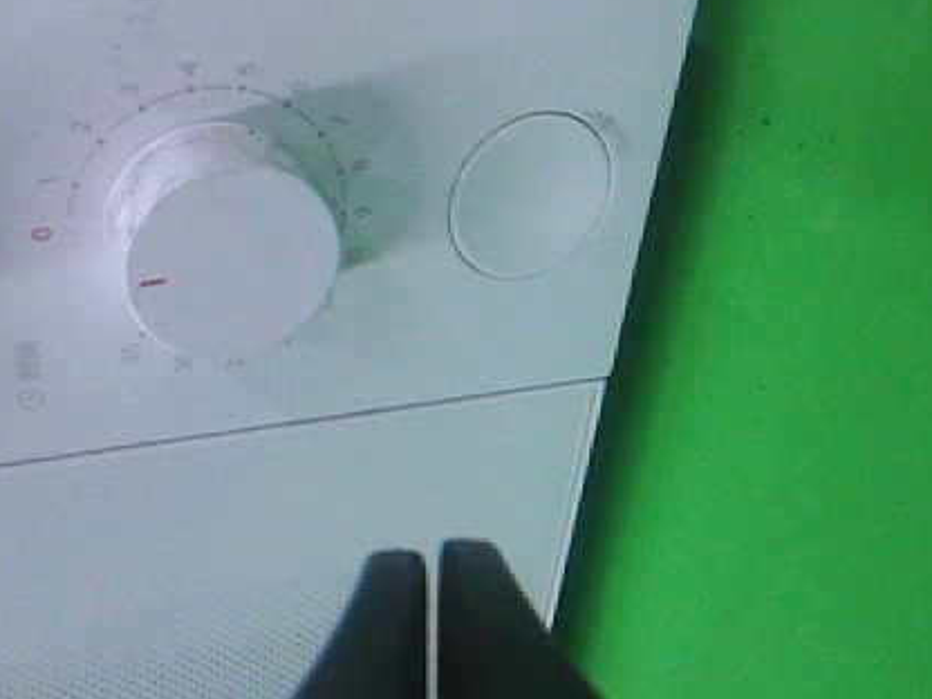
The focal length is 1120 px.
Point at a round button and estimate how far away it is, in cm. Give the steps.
Location: (534, 187)
Endpoints: (466, 259), (595, 129)
Apparent size = sqrt((595 - 466)^2 + (259 - 129)^2) = 183 px
Physical size ≈ 3.4 cm
Distance from the camera = focal length * physical size / apparent size = 1120 * 3.4 / 183 = 20.8 cm
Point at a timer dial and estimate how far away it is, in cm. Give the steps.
Location: (220, 229)
Endpoints: (168, 135), (273, 344)
Apparent size = sqrt((273 - 168)^2 + (344 - 135)^2) = 234 px
Physical size ≈ 3.8 cm
Distance from the camera = focal length * physical size / apparent size = 1120 * 3.8 / 234 = 18.2 cm
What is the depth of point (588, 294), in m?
0.225
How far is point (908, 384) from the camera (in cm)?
18.0
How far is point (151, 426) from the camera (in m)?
0.210
